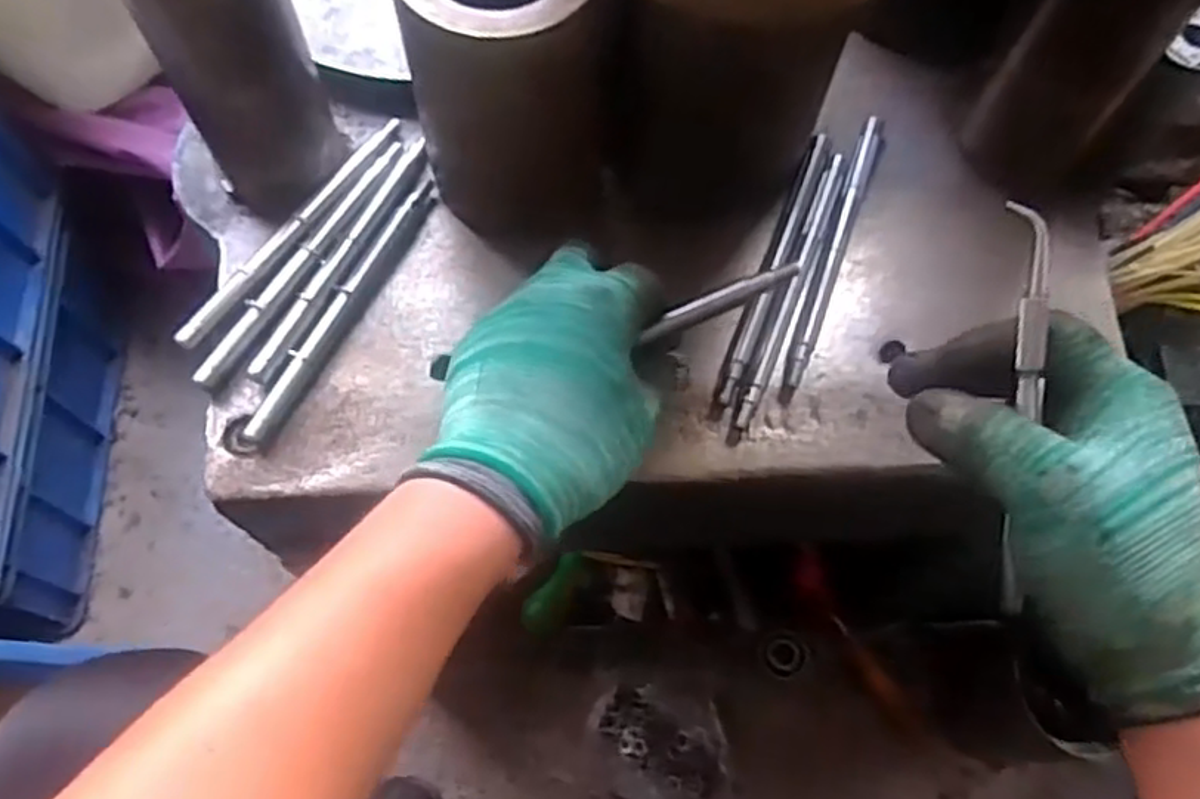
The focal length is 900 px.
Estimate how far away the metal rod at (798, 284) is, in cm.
45.9
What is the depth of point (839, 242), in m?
0.463
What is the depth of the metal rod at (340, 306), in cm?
45.3
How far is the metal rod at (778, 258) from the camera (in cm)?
46.0
